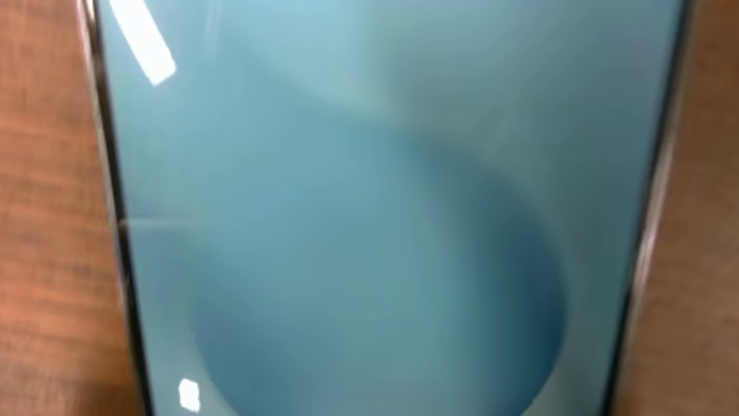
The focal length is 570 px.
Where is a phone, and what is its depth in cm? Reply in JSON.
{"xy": [386, 133], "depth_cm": 7.0}
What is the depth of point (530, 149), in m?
0.071
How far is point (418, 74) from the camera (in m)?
0.068
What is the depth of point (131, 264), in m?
0.076
